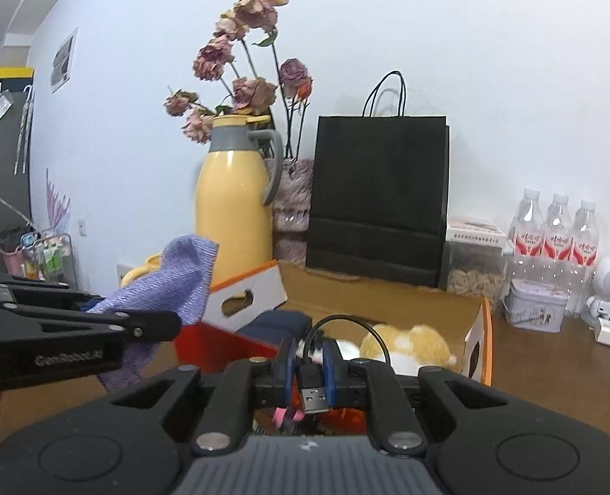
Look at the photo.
In this image, the depth of the tin @ (535, 306) is roughly 43 cm.
Between the box @ (250, 297) and the point at (273, 68), the one closer to the camera is the box @ (250, 297).
Of the point at (302, 74) and the point at (502, 465), the one sitting further away is the point at (302, 74).
The range from the camera to the point at (360, 30) is 61 cm.
Measured in 3D, the distance from the box @ (250, 297) to the tin @ (535, 306) is 46 cm.
Between the point at (205, 54) and the point at (78, 346), the nearer to the camera turns out to be the point at (78, 346).
The distance between the lens and the point at (493, 333) is 43 cm.
